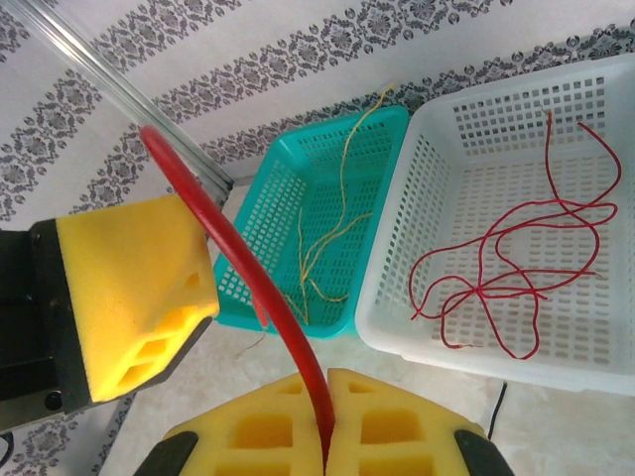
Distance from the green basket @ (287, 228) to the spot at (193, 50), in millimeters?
332
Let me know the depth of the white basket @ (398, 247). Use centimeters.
46.1
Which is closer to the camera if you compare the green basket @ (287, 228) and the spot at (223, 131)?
green basket @ (287, 228)
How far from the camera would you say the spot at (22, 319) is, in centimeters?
12.2
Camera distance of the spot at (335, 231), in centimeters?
63.8
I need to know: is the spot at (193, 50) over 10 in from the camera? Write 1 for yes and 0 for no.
1
